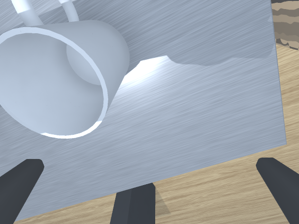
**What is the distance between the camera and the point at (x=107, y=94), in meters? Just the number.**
0.113

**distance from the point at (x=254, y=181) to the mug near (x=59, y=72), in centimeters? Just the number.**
199.7

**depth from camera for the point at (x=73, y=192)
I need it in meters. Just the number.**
0.347

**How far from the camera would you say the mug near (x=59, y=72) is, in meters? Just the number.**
0.186

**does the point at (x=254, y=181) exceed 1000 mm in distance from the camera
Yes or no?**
Yes

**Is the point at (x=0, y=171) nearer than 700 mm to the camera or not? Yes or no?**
Yes

